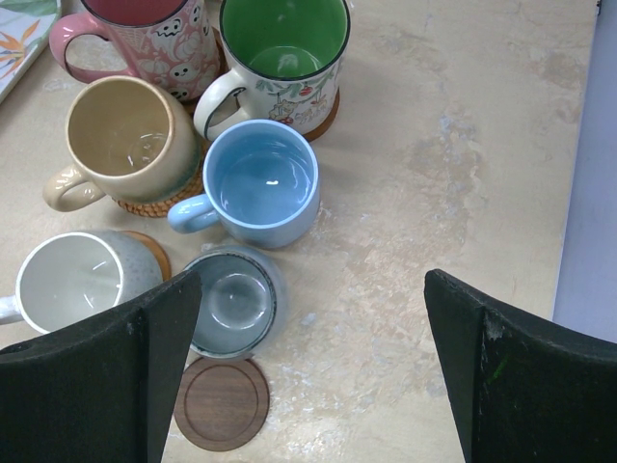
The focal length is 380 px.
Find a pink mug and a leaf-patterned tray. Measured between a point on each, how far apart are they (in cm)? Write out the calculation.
Pink mug: pixel (164, 38), depth ≈ 28.9 cm
Leaf-patterned tray: pixel (26, 19), depth ≈ 39.4 cm
Offset in the image plane ≈ 20.1 cm
Depth offset = 39.4 - 28.9 = 10.5 cm
Straight-line distance = sqrt(offset in the image plane^2 + depth offset^2) = sqrt(20.1^2 + 10.5^2) = 22.7 cm
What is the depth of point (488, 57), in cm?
43.2
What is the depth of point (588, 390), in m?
0.061
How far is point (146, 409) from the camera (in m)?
0.102
